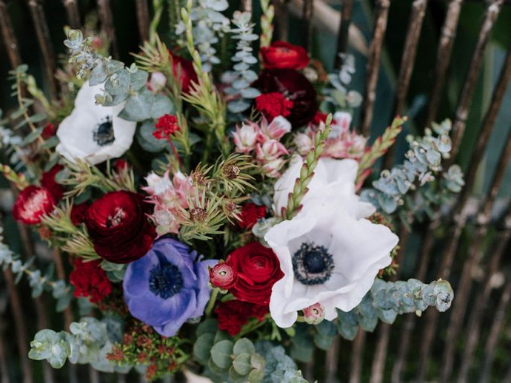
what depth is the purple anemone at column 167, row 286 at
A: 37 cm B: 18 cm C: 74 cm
C
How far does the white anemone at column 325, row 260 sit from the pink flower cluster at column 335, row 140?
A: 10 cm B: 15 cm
A
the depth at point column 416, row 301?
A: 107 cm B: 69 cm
B
